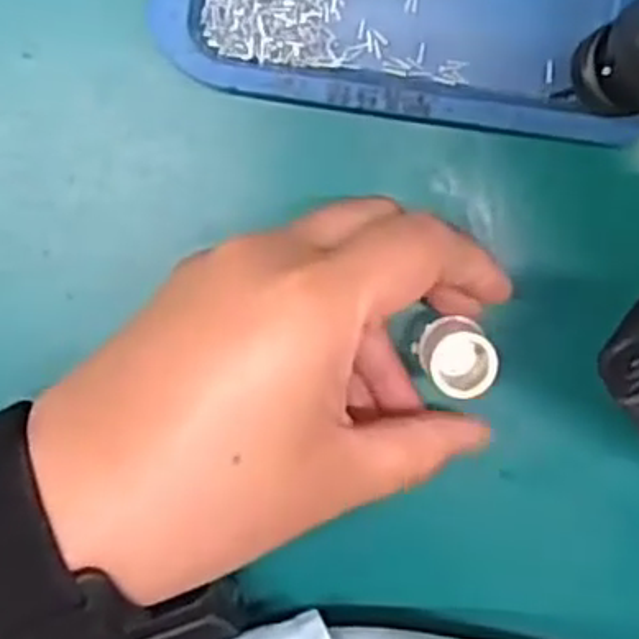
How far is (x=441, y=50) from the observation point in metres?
0.314

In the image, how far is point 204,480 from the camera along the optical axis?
0.828 ft

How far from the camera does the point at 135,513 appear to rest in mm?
250

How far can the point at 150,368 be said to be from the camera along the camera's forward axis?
10.46 inches

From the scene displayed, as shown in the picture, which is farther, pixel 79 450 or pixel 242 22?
pixel 242 22

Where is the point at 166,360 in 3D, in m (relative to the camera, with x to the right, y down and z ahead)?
(-0.037, 0.010, 0.265)

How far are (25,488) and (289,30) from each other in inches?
5.82

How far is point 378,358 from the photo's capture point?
31.1 centimetres

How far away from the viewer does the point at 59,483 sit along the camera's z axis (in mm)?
256

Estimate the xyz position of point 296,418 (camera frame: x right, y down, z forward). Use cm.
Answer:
(-0.5, 2.3, 25.7)

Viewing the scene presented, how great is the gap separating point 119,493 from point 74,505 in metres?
0.010

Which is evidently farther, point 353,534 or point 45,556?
point 353,534

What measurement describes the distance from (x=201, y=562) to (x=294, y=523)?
0.026 meters

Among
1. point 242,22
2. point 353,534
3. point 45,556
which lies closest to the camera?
point 45,556

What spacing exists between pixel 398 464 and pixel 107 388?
0.260 feet

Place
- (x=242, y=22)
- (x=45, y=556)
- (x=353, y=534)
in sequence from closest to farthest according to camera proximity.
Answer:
(x=45, y=556), (x=242, y=22), (x=353, y=534)

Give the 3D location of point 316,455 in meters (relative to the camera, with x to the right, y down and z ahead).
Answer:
(0.000, 0.034, 0.273)

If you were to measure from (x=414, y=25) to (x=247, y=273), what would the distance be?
10.4cm

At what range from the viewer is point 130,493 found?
0.252 m

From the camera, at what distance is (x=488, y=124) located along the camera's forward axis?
0.297 m

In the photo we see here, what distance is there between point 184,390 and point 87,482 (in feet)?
0.099

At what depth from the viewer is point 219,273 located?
0.876 ft
